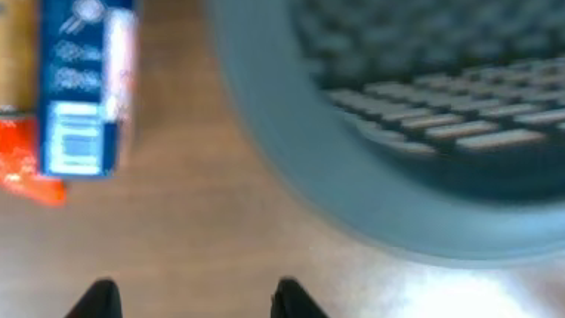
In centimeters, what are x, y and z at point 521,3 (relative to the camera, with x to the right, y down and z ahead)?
(18.2, -12.0, 39.2)

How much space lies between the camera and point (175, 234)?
0.389 metres

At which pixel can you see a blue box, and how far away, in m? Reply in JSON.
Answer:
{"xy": [85, 18], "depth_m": 0.289}

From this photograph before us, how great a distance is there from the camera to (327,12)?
0.366 m

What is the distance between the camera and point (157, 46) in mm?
367

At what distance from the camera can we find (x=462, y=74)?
0.384 meters

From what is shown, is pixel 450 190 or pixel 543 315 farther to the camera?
pixel 543 315

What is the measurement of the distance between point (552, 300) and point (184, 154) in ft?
1.133

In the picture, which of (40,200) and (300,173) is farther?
(40,200)

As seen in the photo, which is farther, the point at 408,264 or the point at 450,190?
the point at 408,264

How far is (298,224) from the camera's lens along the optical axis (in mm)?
407

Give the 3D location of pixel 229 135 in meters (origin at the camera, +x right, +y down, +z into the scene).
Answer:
(-0.043, -0.019, 0.387)

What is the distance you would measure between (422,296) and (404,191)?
0.342m

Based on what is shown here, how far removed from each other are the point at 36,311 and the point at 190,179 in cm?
16.7

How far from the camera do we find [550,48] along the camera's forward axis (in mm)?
399

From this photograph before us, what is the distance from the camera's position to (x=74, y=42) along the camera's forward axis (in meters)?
0.288

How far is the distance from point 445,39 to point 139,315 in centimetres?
32.9

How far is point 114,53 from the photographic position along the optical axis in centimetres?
29.7
